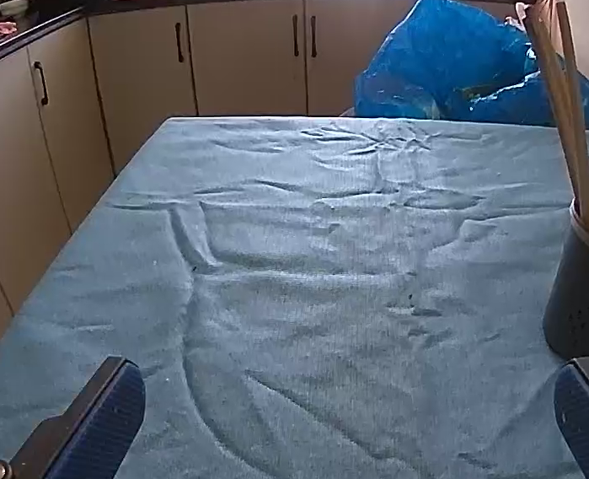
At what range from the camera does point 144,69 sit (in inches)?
62.70

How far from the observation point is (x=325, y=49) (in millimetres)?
1500

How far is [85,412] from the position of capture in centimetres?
9.2

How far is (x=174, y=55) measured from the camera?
1.56m

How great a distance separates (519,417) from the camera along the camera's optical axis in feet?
0.91

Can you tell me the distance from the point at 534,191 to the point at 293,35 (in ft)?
3.85

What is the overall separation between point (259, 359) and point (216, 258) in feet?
0.39

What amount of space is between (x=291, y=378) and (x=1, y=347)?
0.716 ft

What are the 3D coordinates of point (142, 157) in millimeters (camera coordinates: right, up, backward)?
(-181, 95, -591)

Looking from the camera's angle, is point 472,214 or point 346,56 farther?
point 346,56

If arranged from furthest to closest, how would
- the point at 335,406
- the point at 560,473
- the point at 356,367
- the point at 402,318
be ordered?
the point at 402,318
the point at 356,367
the point at 335,406
the point at 560,473

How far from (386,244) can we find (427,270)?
48mm

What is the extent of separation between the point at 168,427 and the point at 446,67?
0.79 metres

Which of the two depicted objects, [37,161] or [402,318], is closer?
[402,318]

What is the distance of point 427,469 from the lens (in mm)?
257

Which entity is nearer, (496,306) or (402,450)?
(402,450)

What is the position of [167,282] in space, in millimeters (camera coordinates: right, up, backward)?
(-101, -35, -402)

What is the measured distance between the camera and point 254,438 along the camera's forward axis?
28.1cm

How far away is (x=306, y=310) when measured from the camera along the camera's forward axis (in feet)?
1.21

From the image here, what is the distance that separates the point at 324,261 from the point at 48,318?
0.23 meters

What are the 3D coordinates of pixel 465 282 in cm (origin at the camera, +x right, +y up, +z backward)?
(13.2, -3.5, -38.6)

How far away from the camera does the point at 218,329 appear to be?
1.170 feet

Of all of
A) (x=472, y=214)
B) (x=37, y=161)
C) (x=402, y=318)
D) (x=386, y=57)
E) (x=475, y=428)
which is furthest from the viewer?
(x=37, y=161)
